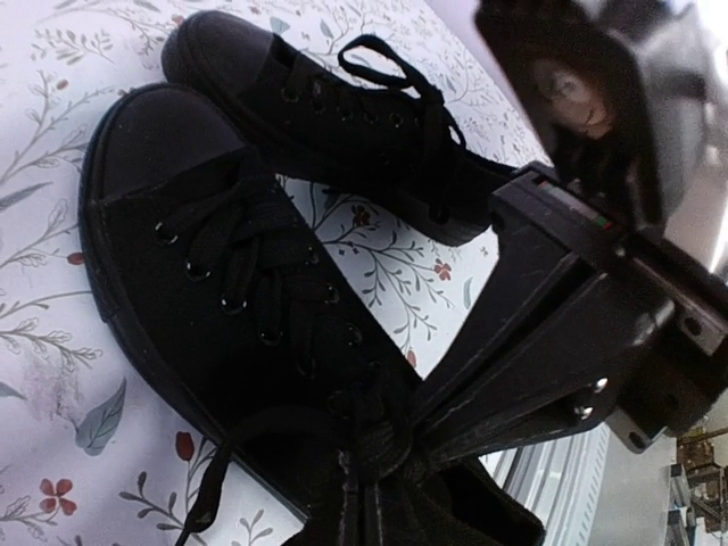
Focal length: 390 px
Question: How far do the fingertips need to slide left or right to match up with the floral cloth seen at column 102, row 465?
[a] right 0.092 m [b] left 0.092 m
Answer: b

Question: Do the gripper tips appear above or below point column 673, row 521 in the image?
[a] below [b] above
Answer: b

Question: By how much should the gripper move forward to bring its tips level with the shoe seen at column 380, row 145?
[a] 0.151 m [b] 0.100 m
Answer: a

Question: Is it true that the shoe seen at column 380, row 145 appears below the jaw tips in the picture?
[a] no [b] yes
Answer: a

